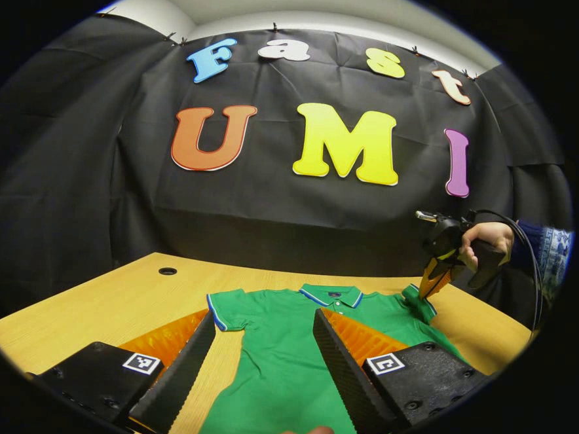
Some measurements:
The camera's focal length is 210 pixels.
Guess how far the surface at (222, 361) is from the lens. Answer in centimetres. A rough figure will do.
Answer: Along the camera's viewing axis, the surface at (222, 361) is 21 cm out.
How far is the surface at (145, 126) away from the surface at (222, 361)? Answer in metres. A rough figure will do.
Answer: distance from the surface at (145, 126) to the surface at (222, 361) is roughly 0.87 m
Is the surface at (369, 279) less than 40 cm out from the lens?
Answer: Nope.
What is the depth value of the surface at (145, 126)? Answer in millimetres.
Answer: The z-distance from the camera to the surface at (145, 126) is 593 mm.
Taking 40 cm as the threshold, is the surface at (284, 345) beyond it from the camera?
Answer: Nope.
